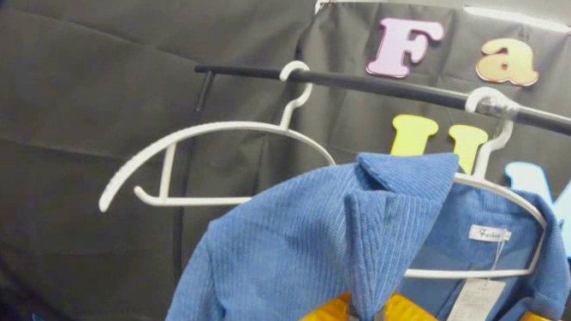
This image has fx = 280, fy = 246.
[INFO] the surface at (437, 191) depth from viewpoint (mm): 154
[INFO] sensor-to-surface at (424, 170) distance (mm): 169
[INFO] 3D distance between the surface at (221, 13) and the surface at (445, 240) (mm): 1109
